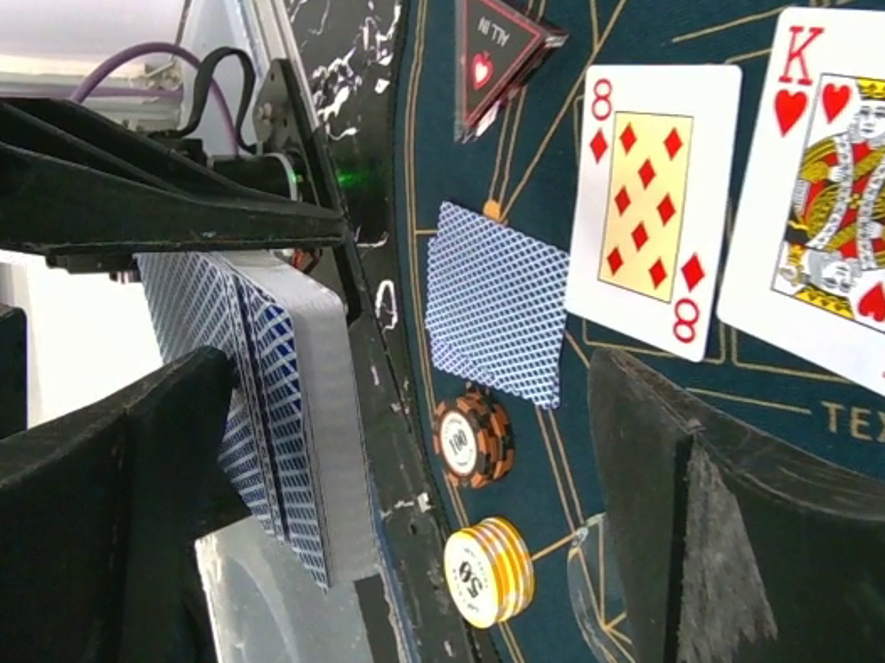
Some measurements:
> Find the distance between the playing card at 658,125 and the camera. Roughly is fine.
228 mm
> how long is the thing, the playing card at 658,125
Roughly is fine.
87 mm
